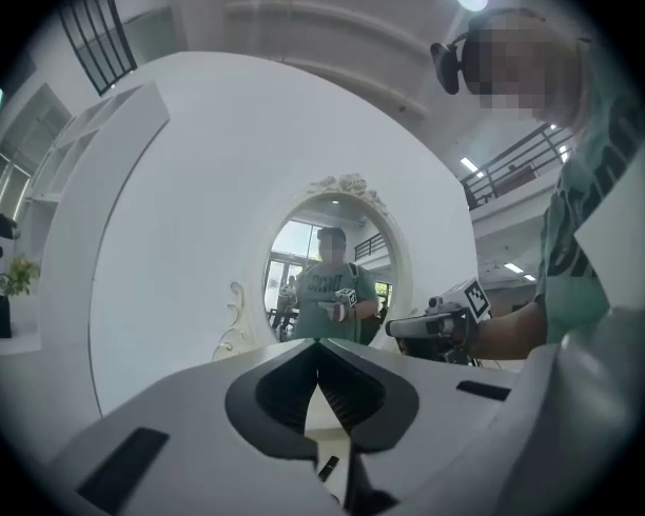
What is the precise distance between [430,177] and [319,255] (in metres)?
0.80

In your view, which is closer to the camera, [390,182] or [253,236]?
[253,236]

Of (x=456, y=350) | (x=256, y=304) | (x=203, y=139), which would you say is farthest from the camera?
(x=203, y=139)

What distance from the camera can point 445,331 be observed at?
196mm

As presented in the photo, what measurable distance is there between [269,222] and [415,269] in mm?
544

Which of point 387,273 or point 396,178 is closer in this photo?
point 387,273

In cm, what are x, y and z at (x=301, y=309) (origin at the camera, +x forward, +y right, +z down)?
(45.3, -6.0, 15.1)

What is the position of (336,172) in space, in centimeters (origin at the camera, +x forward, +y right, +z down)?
(55.4, 5.4, -32.4)

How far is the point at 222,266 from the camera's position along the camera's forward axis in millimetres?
400

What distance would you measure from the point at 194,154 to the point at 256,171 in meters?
0.30

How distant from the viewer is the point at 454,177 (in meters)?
0.87

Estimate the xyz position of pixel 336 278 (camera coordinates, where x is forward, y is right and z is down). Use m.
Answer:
(0.499, 0.045, 0.065)

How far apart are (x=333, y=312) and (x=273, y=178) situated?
1.566 feet

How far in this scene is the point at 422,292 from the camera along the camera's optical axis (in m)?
0.54

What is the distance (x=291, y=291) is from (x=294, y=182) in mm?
354

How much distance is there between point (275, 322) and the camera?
42.3 centimetres

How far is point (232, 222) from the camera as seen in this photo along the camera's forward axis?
431mm

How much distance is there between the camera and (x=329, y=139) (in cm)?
59.2

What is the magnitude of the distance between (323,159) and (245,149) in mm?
301

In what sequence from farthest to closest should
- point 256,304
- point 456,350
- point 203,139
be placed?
point 203,139, point 256,304, point 456,350

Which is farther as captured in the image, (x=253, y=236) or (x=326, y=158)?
(x=326, y=158)

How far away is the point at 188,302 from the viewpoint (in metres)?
0.36

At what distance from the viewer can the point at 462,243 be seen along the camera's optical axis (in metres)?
0.71
